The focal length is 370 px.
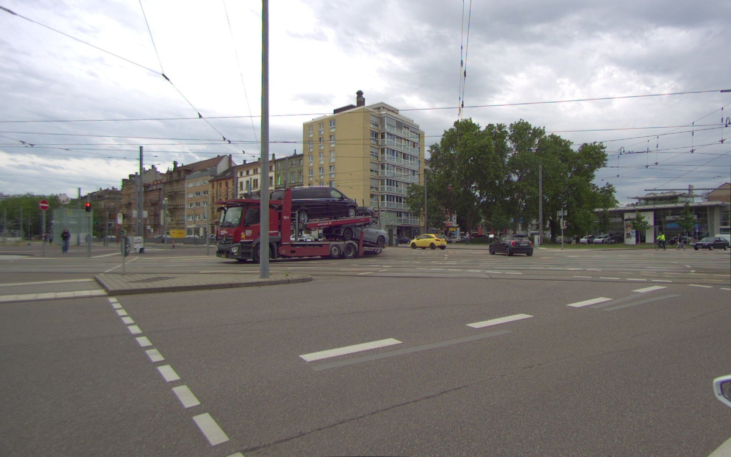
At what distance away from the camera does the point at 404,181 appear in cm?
7217

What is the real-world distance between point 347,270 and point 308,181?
204ft

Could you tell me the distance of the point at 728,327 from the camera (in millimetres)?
5687

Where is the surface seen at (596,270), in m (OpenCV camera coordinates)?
(7.58, 1.27, 12.46)

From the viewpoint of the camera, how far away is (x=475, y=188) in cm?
7048

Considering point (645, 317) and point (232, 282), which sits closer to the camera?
point (645, 317)

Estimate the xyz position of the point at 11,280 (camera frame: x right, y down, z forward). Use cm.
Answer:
(-903, 119, 948)

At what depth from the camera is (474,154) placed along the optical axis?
54.6m

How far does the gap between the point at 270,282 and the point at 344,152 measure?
2337 inches

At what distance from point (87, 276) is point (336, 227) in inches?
513

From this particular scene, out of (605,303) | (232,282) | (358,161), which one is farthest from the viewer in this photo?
(358,161)

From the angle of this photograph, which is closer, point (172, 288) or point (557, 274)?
point (172, 288)

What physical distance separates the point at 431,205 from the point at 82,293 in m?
55.8

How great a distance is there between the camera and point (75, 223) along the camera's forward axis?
4412 cm

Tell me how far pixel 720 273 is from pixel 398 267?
10.0 meters

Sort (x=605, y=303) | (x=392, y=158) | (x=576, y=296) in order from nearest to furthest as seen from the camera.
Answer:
(x=605, y=303) < (x=576, y=296) < (x=392, y=158)

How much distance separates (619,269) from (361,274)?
9127 mm

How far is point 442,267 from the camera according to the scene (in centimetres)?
1344

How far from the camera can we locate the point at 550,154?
6172 centimetres

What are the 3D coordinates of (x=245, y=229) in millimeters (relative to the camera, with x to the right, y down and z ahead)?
(-5650, -75, 17277)

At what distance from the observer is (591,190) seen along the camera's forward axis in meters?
62.5

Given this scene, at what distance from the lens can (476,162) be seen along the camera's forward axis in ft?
188

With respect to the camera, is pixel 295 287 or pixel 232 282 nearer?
pixel 295 287
